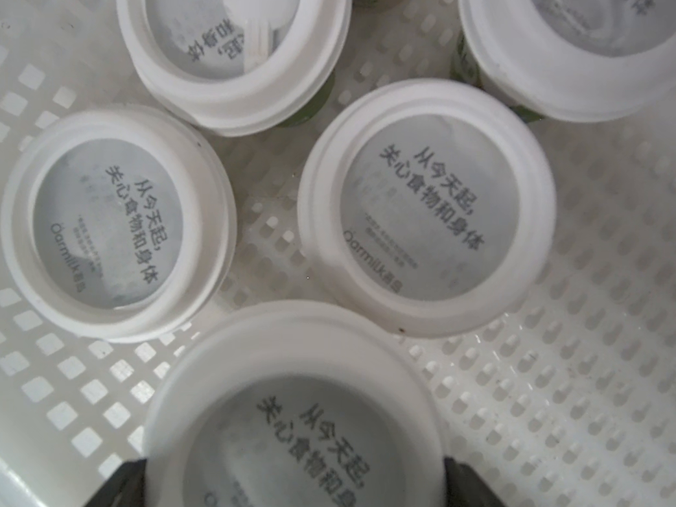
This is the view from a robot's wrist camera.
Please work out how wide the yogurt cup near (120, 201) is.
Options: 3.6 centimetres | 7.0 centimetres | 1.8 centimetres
7.0 centimetres

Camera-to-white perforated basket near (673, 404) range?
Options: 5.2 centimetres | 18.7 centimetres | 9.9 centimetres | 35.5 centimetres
18.7 centimetres

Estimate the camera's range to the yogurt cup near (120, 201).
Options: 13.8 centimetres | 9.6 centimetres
13.8 centimetres

